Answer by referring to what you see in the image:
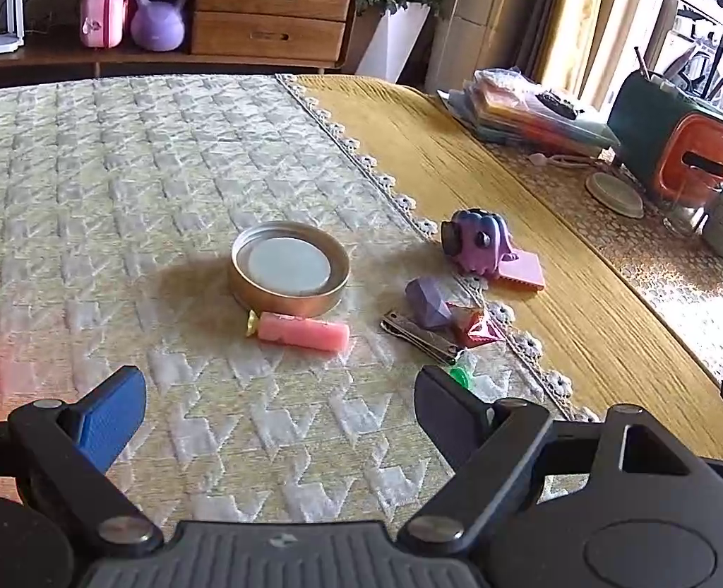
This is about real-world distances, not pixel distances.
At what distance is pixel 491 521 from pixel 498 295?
1.105ft

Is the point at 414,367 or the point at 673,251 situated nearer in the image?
the point at 414,367

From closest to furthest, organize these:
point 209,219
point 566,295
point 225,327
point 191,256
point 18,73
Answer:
point 225,327 → point 191,256 → point 209,219 → point 566,295 → point 18,73

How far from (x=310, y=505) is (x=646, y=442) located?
0.18m

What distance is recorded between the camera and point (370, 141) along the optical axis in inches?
21.03

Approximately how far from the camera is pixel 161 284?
1.040 feet

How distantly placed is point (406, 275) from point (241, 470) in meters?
0.19

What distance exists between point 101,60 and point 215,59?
1.182 ft

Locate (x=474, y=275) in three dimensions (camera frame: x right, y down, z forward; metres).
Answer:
(0.087, -0.013, 0.399)

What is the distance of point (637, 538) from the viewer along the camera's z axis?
56 mm

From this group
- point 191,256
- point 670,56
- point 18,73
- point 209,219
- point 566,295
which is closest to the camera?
point 191,256

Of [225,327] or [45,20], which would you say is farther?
[45,20]

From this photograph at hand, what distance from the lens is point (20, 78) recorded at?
54.72 inches

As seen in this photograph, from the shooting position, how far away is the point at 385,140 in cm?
54.1

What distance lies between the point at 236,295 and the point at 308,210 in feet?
0.40

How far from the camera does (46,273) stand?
0.29 metres

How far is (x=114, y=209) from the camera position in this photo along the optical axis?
358 mm

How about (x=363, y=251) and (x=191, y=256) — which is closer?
(x=191, y=256)

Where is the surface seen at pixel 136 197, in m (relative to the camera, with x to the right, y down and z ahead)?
(-0.171, -0.073, 0.374)

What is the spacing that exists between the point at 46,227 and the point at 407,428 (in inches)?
10.91

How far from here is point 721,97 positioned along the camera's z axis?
1871 millimetres

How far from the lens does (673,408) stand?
13.55 inches

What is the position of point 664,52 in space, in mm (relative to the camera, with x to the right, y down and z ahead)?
(1191, -860, 1616)
